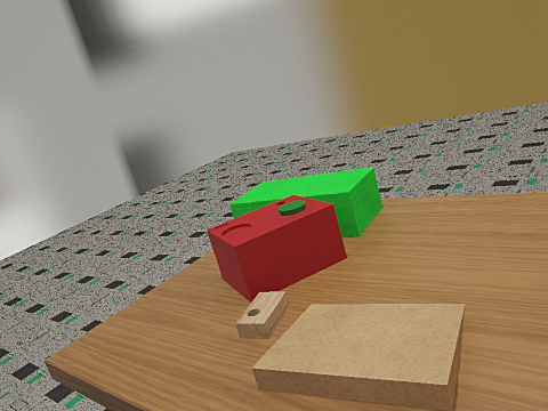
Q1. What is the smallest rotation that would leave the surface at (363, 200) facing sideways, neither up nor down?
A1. 0°

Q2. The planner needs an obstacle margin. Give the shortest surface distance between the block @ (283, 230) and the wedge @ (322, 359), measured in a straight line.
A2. 6.0 centimetres

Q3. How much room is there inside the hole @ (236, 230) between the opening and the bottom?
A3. 0.4 centimetres

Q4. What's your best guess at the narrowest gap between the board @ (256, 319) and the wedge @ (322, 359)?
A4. 2.3 centimetres

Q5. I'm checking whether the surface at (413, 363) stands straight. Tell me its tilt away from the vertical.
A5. 81°

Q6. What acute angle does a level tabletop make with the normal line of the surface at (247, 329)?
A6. 2°

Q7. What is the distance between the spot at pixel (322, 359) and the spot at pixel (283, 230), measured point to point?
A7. 19.7 centimetres

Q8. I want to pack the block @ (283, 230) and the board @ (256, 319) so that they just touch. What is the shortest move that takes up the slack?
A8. 1.7 centimetres

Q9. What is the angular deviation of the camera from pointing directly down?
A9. 74°

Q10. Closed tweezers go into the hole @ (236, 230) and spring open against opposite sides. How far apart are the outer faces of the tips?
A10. 4.0 centimetres

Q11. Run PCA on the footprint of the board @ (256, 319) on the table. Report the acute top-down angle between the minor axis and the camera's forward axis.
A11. 67°

